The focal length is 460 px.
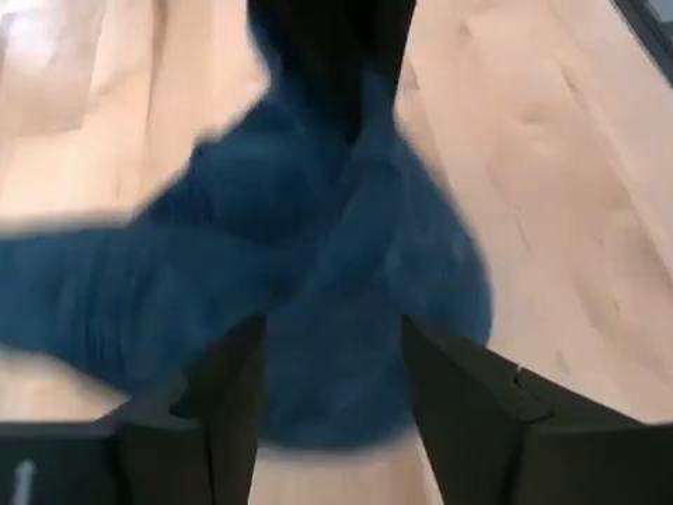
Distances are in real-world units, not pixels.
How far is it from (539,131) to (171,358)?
0.253 meters

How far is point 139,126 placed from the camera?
302 mm

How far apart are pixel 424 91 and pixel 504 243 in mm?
122

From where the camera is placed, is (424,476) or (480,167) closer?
(424,476)

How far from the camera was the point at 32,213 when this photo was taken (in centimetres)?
26.8

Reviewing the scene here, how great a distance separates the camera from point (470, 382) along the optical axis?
0.073 metres

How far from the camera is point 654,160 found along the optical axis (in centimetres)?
28.1

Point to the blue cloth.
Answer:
[265, 282]

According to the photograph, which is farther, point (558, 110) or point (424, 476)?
point (558, 110)

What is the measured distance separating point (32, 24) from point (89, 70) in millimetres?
93

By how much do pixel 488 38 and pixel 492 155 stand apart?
10.8cm

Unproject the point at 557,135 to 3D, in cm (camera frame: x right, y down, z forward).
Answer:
(13.5, -7.2, 29.1)

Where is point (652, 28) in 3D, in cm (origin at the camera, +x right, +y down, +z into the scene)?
(21.8, -15.5, 33.6)

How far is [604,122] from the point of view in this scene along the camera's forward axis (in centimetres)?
29.6

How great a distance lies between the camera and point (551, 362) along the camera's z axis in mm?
224

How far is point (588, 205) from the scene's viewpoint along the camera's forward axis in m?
0.267

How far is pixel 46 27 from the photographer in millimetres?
360

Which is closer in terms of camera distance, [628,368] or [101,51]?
[628,368]
